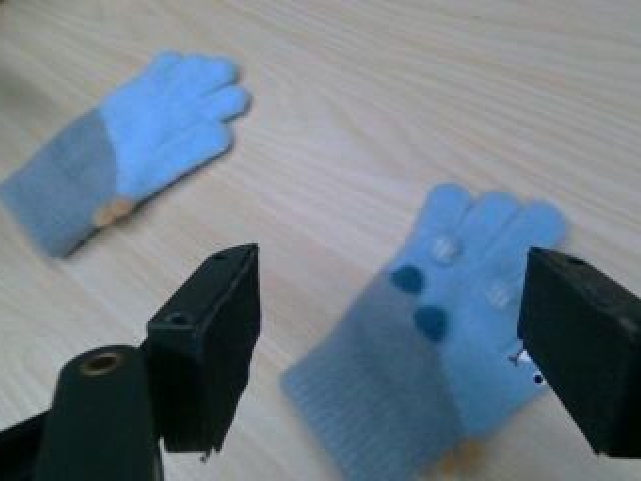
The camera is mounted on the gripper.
point (269, 337) range from camera: 0.187 m
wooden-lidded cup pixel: not visible
depth at point (263, 419): 0.173 m
plain glove position in the image: (119, 145)
